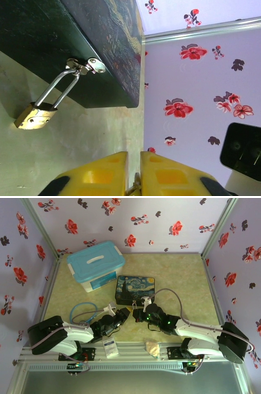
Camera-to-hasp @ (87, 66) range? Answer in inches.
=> About 6 inches.
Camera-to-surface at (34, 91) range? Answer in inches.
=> About 7 inches.
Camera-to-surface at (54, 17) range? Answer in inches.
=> About 4 inches.
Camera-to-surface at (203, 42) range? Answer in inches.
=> About 31 inches.
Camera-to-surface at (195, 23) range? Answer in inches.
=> About 30 inches.
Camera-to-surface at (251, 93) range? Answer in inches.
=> About 26 inches.
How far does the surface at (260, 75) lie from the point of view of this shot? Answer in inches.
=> About 26 inches.
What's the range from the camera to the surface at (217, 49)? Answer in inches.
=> About 29 inches.
